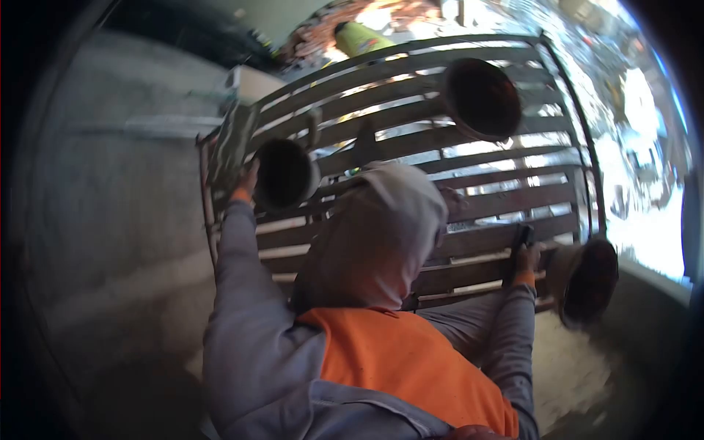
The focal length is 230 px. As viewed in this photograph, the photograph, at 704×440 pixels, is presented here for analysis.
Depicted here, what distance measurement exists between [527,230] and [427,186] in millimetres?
520

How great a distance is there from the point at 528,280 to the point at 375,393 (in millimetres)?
471

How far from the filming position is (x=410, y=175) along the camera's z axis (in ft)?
0.79

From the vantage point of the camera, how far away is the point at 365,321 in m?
0.24

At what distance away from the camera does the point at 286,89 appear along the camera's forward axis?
0.78 metres

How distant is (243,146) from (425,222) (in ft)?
2.89

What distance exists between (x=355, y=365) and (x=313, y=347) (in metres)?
0.04

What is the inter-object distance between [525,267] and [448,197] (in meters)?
0.31

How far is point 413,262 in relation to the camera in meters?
0.24

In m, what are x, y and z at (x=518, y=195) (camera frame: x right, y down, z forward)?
(0.506, -0.091, 0.559)

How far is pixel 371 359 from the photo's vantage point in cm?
18.8

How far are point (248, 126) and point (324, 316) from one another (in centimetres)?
89.1

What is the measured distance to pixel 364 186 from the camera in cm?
24.3

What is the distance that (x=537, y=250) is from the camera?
1.553 ft

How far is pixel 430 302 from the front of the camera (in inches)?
26.20

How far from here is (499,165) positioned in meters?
0.57

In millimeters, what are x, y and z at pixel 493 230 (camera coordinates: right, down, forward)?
(419, 16, 589)

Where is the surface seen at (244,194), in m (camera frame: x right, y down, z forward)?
(-0.270, -0.076, 0.501)
